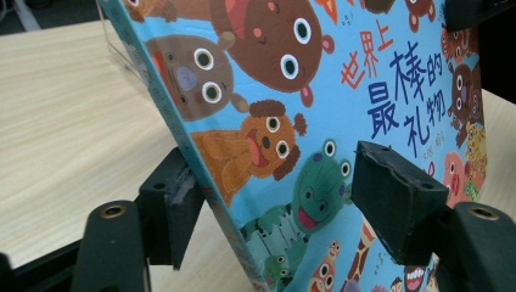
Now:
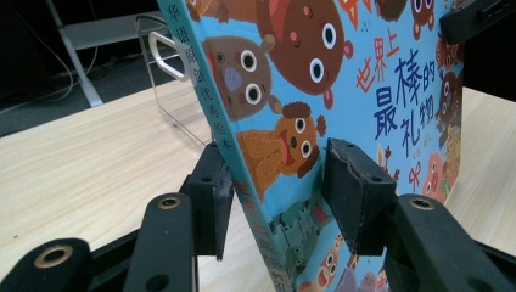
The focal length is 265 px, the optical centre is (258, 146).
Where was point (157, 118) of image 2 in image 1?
[106, 57]
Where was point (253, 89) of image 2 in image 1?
moved
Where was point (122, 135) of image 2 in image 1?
[58, 72]
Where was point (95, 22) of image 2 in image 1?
out of view
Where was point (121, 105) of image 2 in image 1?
[59, 35]
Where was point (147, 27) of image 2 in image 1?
out of view
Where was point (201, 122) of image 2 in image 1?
hidden
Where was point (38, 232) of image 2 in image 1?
out of view
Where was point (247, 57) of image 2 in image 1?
moved
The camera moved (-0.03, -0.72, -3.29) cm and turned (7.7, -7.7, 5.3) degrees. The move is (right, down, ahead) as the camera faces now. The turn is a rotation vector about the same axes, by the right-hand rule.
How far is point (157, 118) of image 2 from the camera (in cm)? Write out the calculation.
Match in image 1: (106, 57)
Lens distortion: small
Without the rotation = (106, 57) rotated by (-7.7, 7.7, -5.3) degrees = (149, 111)
Disparity in x = 149 − 157 = -8 px, too small to triangulate
Depth by eye ≈ 39.5 cm
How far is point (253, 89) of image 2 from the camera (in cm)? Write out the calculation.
Match in image 1: it moved, so can't triangulate
Depth by eye ≈ 7.7 cm
